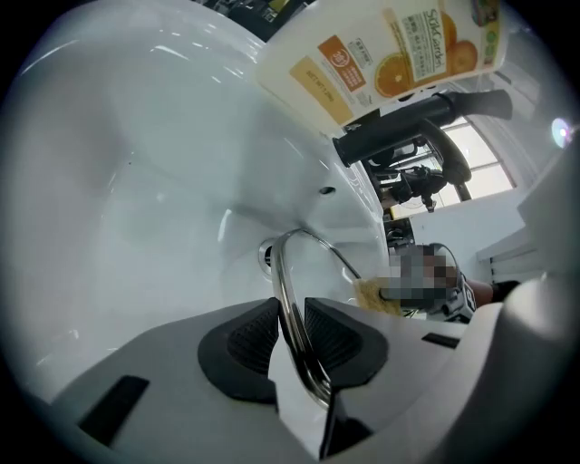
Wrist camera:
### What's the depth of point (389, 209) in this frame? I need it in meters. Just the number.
2.761

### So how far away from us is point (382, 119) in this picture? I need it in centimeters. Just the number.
11.5

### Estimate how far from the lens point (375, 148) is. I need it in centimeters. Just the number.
13.6

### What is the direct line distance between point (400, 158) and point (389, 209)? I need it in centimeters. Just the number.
202.8

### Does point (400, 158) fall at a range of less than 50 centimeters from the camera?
No

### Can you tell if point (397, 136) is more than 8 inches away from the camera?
No

